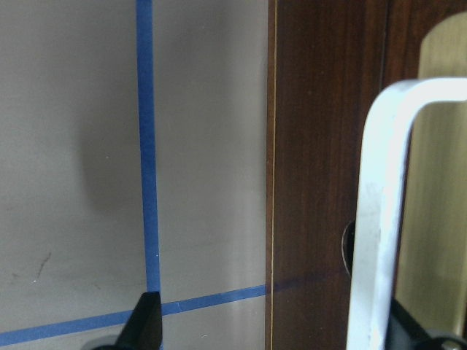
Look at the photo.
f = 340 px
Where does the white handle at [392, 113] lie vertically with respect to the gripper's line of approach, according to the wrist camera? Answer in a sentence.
The end-effector-frame vertical offset from the gripper line to the white handle comes out to 0.083 m up.
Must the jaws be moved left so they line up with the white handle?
Nope
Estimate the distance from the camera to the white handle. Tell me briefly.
The white handle is at a depth of 0.106 m.
